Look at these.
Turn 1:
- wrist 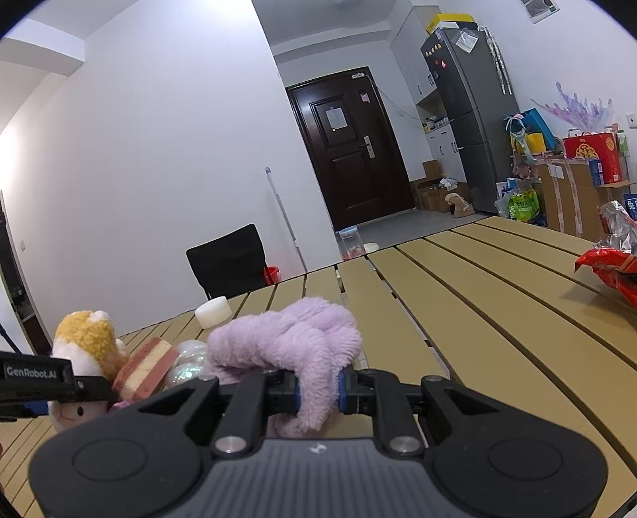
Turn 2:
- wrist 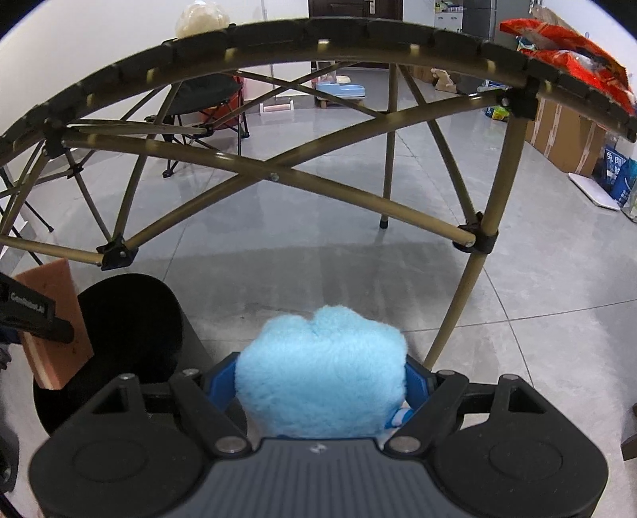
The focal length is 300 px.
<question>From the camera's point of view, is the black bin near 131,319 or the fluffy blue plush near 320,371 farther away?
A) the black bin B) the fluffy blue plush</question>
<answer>A) the black bin</answer>
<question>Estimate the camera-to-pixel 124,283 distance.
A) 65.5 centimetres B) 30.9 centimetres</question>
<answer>B) 30.9 centimetres</answer>
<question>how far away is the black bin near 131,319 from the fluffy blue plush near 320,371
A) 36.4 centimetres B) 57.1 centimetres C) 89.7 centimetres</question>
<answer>A) 36.4 centimetres</answer>
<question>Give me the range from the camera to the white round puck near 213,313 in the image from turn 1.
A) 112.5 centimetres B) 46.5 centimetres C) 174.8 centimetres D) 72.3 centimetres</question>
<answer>B) 46.5 centimetres</answer>
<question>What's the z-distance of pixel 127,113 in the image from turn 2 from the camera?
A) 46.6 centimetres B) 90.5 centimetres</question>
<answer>A) 46.6 centimetres</answer>
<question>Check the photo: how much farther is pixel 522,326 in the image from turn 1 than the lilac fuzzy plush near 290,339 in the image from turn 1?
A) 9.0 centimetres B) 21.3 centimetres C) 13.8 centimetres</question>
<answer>A) 9.0 centimetres</answer>
